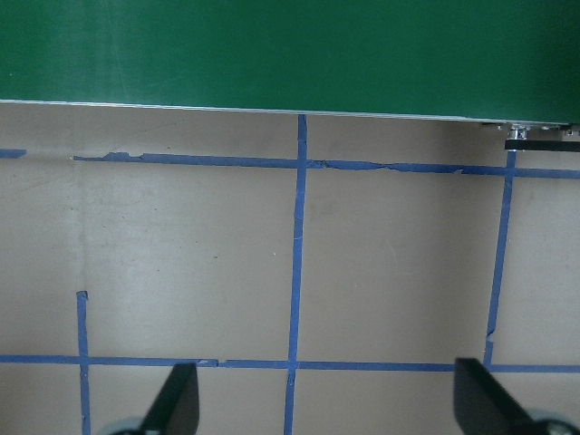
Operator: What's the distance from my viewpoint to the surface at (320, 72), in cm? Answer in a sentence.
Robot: It's about 39.1 centimetres away.
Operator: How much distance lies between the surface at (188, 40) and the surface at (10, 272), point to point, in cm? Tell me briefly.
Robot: Looks like 33.7 centimetres.
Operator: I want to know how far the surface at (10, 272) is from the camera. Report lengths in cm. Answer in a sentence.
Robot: The depth is 48.2 centimetres.
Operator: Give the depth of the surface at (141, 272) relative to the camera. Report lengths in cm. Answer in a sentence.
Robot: Its depth is about 48.7 centimetres.
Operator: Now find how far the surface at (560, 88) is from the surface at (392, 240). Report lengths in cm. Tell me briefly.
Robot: About 22.6 centimetres, straight-line.
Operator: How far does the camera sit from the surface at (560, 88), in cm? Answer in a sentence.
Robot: Its depth is about 40.2 centimetres.
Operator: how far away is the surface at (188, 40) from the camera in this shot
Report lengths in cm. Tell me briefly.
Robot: 38.4 centimetres.
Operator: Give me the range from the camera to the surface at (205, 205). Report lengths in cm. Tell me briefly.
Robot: About 47.8 centimetres from the camera.
